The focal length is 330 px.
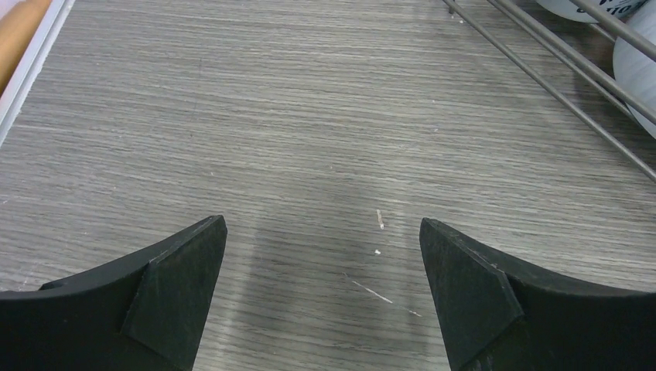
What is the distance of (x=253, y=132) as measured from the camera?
0.204 meters

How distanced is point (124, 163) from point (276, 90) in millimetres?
104

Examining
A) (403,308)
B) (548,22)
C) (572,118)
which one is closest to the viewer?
(403,308)

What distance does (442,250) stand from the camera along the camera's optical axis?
0.123 metres

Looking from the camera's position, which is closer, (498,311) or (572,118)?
(498,311)

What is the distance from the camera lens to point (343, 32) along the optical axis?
0.225 metres

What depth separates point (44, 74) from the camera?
23.4cm

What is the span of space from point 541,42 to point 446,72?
0.204 feet

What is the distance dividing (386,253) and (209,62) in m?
0.170

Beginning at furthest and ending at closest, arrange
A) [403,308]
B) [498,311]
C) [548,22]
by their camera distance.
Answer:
[548,22], [403,308], [498,311]

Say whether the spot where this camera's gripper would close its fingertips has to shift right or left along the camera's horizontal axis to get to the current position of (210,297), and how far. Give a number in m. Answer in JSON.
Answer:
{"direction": "left", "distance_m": 0.043}

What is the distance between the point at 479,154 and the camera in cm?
18.9

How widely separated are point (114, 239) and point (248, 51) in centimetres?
14.4

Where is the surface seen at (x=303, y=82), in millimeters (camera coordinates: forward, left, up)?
(214, 16, 67)

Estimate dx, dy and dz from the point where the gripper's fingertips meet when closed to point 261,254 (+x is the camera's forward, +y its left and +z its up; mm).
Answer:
(30, 33, -18)

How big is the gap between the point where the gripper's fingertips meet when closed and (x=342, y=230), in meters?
0.033

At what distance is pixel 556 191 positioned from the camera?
179 millimetres

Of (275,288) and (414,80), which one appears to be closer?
(275,288)

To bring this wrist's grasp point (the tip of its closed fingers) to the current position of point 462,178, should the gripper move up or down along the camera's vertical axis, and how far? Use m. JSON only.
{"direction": "up", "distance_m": 0.022}

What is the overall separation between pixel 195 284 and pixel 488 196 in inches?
5.94

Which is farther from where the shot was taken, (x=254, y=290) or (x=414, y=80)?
(x=414, y=80)

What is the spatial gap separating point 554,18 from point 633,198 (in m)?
0.124

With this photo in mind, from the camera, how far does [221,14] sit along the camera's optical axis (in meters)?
0.239

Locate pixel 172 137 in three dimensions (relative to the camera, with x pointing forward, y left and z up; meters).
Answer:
(0.208, 0.097, 0.031)

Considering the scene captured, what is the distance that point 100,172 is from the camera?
20.3 cm

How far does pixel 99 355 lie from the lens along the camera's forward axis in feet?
0.226

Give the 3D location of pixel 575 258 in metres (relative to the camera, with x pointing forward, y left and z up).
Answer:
(0.167, -0.125, -0.036)
